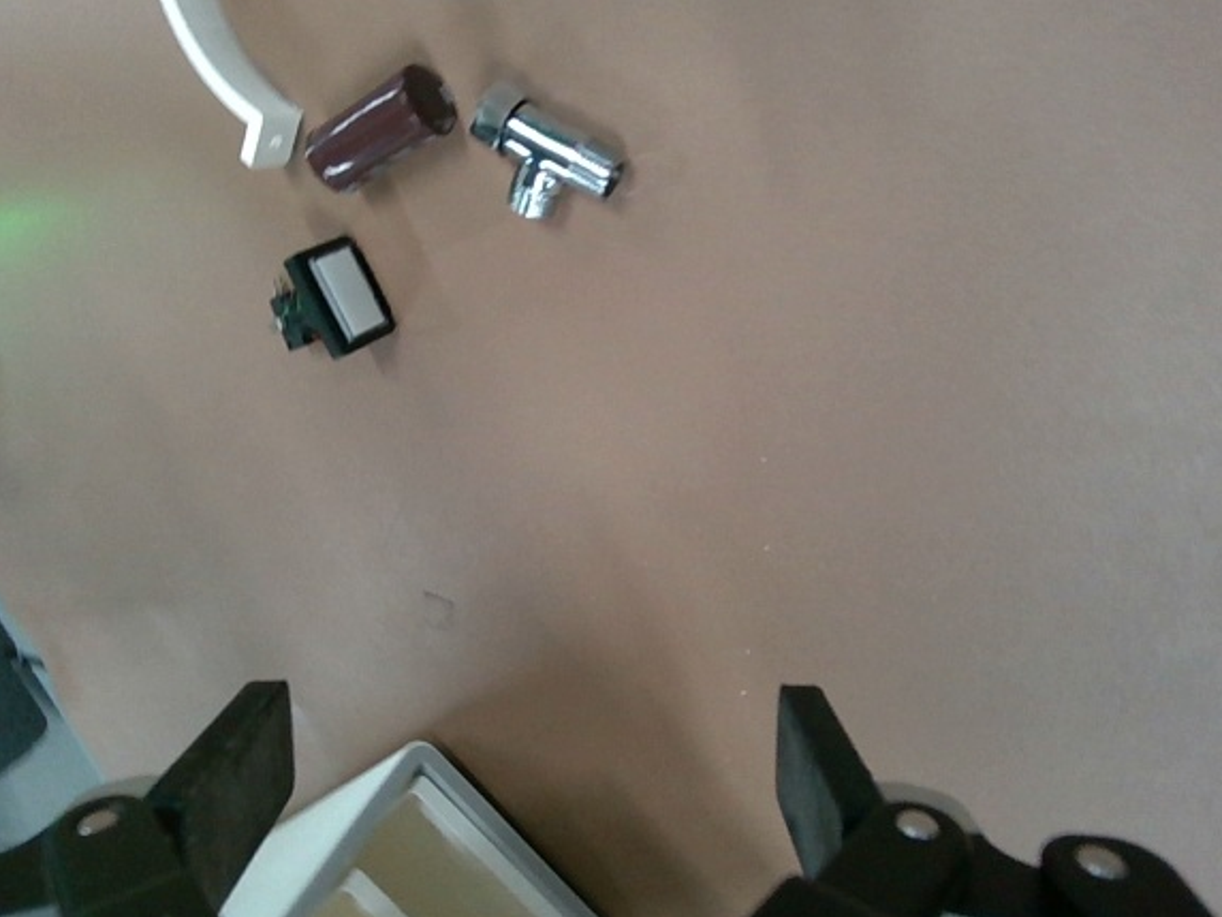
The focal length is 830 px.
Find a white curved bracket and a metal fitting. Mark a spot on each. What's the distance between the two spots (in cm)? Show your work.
White curved bracket: at (229, 67), depth ≈ 36.0 cm
Metal fitting: at (558, 157), depth ≈ 30.5 cm
Offset in the image plane ≈ 15.7 cm
Depth offset = 36.0 - 30.5 = 5.5 cm
Straight-line distance = √(offset in the image plane² + depth offset²) = √(15.7² + 5.5²) = 16.6 cm
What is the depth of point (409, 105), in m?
0.32
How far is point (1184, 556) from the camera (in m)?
0.28
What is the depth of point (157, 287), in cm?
46.1
